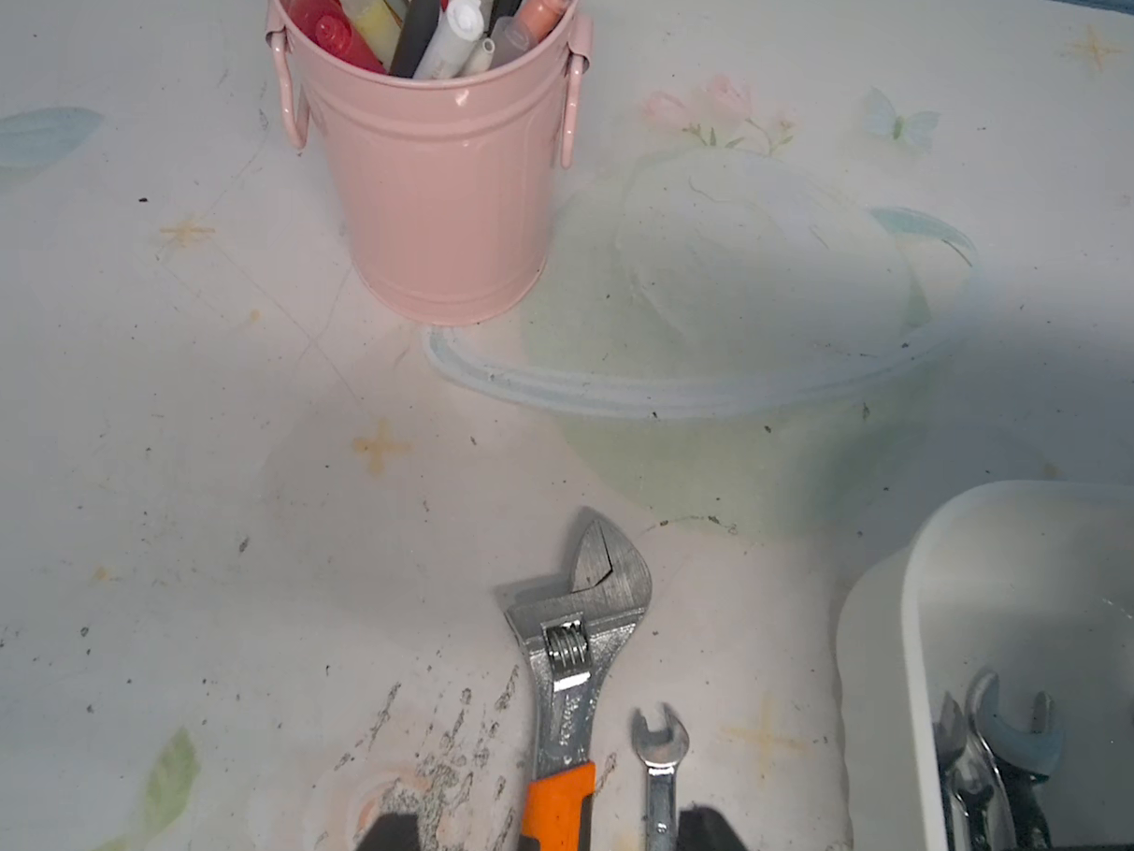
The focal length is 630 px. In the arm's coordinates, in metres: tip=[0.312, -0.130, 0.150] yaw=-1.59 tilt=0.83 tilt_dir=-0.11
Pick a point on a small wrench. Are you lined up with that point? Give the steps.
Small wrench: at (663, 743)
Where the gripper would land if lowered straight down: (505, 756)
Error right in the image ≈ 0.058 m
Error up in the image ≈ 0.004 m
Image right, in the arm's axes = (cos(yaw), sin(yaw)) = (cos(-1.59), sin(-1.59)) = (-0.019, -1.000)
Image up, in the arm's axes = (-sin(yaw), cos(yaw)) = (1.000, -0.019)
Move = error right × image right + error up × image up = 0.058 × (-0.019, -1.000) + 0.004 × (1.000, -0.019) = (0.003, -0.058) m
Goal = tip + move = (0.312, -0.130) + (0.003, -0.058) = (0.315, -0.188) m
Length of the move = √(0.003² + (-0.058)²) = 0.058 m
Lined up (within 0.02 m)? 0.058 ≥ 0.02, so no
